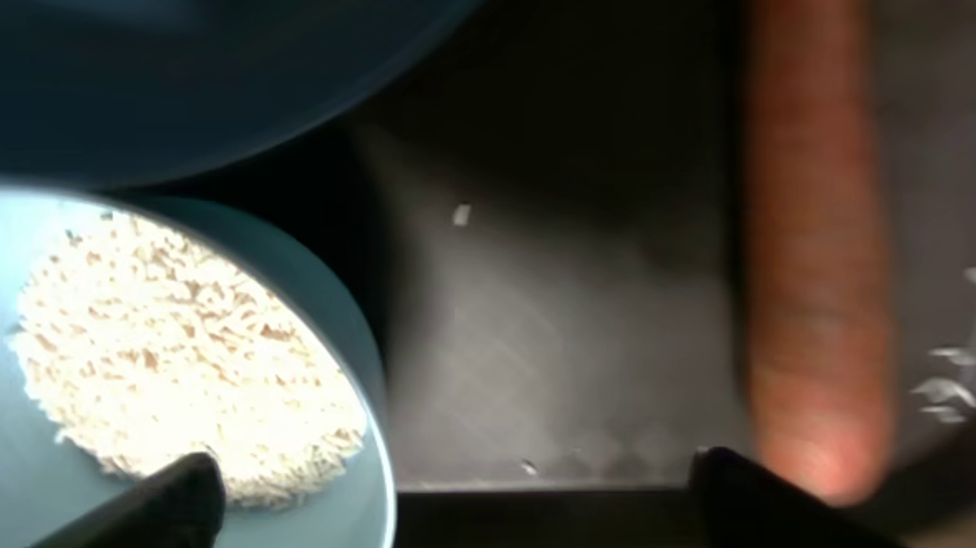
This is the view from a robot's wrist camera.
[INFO] wrist-cam end effector alignment to the bowl @ (14, 484) (m; positive means right and down): (-0.117, 0.036)
